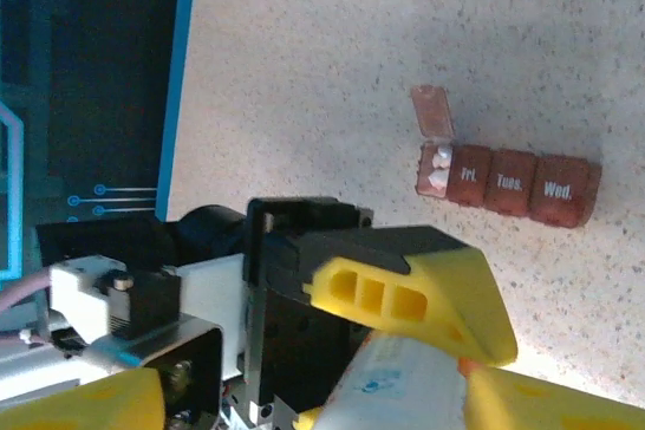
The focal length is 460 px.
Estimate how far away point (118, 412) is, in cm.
7.3
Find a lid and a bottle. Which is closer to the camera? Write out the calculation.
Lid: at (431, 111), depth ≈ 30.6 cm
Bottle: at (388, 416), depth ≈ 10.3 cm
Comparison: 10.3 < 30.6
Closer: bottle
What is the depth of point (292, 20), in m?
0.48
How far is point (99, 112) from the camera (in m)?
0.71
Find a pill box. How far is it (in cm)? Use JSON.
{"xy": [512, 186], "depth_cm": 27.8}
